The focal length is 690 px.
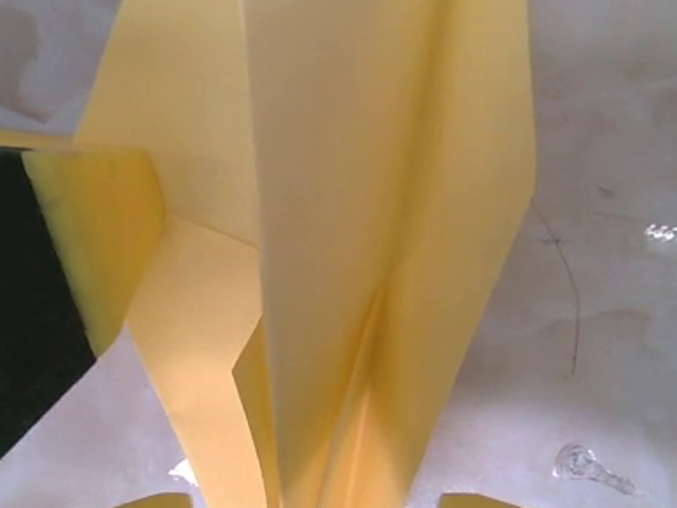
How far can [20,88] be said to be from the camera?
0.519 ft

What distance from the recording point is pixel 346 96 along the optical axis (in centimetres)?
13.3

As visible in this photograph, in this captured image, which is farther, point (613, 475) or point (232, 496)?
point (232, 496)

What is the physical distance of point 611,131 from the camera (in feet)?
0.410

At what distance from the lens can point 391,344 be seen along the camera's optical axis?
0.450ft

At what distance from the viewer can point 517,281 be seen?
0.131 metres

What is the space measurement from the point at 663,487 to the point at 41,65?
158 millimetres

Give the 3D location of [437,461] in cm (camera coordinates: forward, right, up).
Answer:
(13.8, 2.0, -4.2)

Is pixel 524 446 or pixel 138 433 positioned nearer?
pixel 524 446

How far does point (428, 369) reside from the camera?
13.6cm

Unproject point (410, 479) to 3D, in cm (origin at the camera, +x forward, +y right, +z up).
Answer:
(13.7, 1.4, -4.5)

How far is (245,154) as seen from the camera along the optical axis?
13.9 centimetres

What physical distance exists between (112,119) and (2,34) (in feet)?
0.126

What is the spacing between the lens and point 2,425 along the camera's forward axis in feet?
0.306

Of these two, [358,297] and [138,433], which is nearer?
[358,297]

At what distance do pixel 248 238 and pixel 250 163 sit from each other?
1.5cm

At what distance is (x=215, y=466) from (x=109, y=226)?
0.065m

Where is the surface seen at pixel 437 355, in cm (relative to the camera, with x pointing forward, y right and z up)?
(13.5, 1.9, -2.0)

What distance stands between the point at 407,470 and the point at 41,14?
0.424ft

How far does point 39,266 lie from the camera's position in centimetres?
9.5

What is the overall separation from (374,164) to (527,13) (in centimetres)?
3.9
